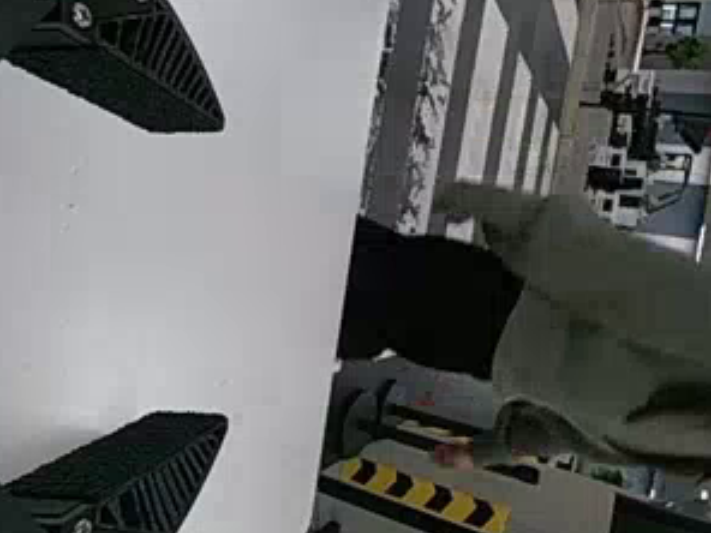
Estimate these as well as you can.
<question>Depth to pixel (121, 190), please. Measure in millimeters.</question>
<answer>407 mm</answer>
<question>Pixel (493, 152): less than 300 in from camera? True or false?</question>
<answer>true</answer>
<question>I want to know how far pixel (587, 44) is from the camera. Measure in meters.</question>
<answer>5.985 m</answer>
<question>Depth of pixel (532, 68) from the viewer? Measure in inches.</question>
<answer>172.0 in</answer>
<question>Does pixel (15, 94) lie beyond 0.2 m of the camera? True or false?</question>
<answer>true</answer>
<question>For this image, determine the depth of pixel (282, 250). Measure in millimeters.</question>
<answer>582 mm</answer>
